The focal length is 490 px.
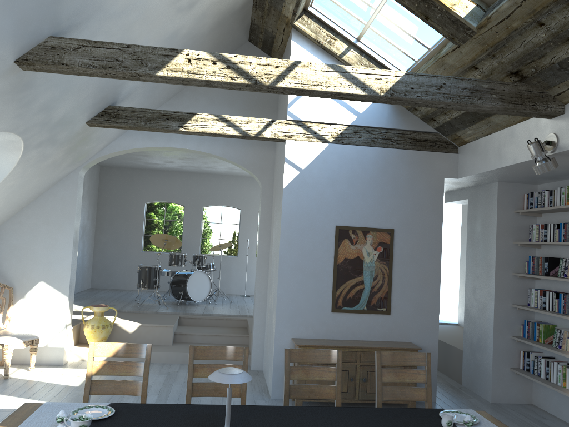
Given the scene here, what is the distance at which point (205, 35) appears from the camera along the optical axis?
19.6 feet

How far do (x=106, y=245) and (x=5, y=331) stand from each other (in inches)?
225

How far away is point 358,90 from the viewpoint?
13.4 feet

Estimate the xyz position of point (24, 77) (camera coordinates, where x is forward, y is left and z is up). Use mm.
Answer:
(4059, 2140, 1119)

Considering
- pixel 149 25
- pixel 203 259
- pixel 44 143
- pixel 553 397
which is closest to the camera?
pixel 149 25

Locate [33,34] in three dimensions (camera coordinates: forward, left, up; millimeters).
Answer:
(3657, 1862, 1326)

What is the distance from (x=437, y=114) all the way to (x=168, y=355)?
16.2ft

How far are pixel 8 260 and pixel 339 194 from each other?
180 inches

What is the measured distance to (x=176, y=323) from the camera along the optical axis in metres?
8.26

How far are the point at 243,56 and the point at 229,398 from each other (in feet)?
8.56

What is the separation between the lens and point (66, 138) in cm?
573

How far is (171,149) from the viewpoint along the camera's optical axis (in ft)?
23.9

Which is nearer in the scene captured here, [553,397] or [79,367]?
[553,397]

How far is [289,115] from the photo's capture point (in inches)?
237

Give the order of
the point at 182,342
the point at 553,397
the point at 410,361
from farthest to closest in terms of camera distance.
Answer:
the point at 182,342, the point at 553,397, the point at 410,361

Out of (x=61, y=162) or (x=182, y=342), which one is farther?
(x=182, y=342)

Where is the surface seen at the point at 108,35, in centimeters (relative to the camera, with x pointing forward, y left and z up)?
(440, 158, 159)

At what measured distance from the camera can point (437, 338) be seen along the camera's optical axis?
608 centimetres

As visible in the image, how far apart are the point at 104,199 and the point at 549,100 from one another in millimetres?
10153

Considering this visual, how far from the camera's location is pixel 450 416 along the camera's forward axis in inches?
121

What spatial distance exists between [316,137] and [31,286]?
4.37 m

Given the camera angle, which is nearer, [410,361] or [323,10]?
[410,361]

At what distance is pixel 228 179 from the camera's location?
40.4 feet
